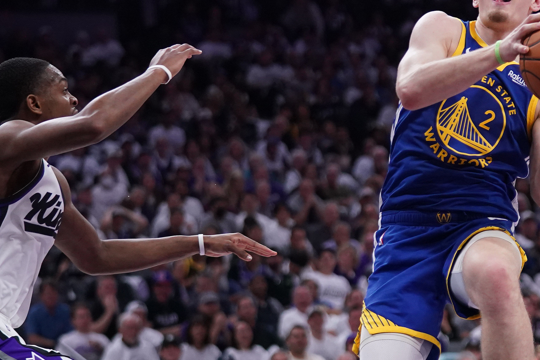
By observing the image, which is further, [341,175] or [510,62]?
[341,175]

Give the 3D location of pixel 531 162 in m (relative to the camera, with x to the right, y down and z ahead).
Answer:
(1.15, -0.08, 5.33)

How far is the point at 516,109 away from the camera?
524 centimetres

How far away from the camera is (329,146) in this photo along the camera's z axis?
17873mm

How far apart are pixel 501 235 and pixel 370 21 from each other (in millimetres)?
18256

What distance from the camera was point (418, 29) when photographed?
204 inches

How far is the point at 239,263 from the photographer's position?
1393cm

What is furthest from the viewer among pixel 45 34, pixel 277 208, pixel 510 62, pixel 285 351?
pixel 45 34

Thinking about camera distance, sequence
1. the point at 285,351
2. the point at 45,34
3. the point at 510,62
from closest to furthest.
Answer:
the point at 510,62 < the point at 285,351 < the point at 45,34

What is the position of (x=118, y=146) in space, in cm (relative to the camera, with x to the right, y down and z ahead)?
(-207, -45, 1667)

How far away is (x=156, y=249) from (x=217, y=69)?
1442cm

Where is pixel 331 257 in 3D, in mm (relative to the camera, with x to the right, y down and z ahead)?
(706, 888, 13842)

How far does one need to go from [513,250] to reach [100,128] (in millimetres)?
1771

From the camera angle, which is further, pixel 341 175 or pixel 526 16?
pixel 341 175

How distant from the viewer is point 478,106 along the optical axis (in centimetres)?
518

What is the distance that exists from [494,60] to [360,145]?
14230 mm

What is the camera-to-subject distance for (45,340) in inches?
470

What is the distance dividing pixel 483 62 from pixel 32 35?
1695 centimetres

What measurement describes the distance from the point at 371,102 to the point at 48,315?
8612 mm

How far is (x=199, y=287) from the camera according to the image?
13165 mm

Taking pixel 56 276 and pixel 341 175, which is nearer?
pixel 56 276

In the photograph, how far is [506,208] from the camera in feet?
17.1

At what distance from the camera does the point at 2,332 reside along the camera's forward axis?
4662mm
